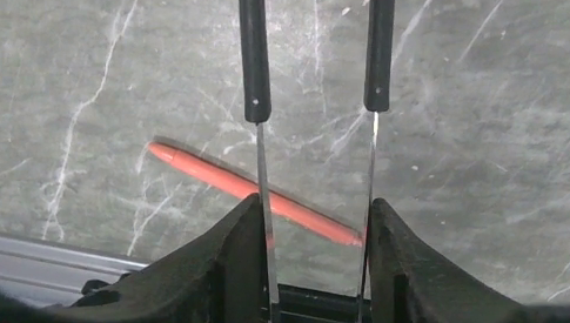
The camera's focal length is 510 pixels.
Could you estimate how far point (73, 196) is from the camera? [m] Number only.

0.35

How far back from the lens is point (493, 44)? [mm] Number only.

237

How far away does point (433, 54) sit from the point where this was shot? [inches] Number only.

10

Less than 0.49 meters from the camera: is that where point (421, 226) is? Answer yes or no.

Yes

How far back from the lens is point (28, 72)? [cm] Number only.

30

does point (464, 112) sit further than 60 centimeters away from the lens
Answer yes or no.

No

